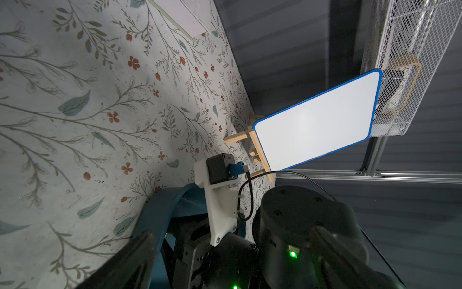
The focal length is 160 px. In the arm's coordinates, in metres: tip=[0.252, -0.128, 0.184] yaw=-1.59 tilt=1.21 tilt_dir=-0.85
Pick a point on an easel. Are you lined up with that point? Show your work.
Easel: pixel (249, 134)
Where the gripper would land if it went straight down: (87, 212)
Error right in the image ≈ 0.265 m
Error up in the image ≈ 0.134 m
Image right, in the arm's axes = (cos(yaw), sin(yaw)) = (cos(-1.59), sin(-1.59)) = (-0.019, -1.000)
Image up, in the arm's axes = (-sin(yaw), cos(yaw)) = (1.000, -0.019)
Move = error right × image right + error up × image up = 0.265 × (-0.019, -1.000) + 0.134 × (1.000, -0.019) = (0.129, -0.268) m
Target = tip + move = (0.252, -0.128) + (0.129, -0.268) = (0.381, -0.396) m
Length of the move = √(0.129² + (-0.268)²) = 0.297 m
Lined up (within 0.02 m)? 0.297 ≥ 0.02, so no
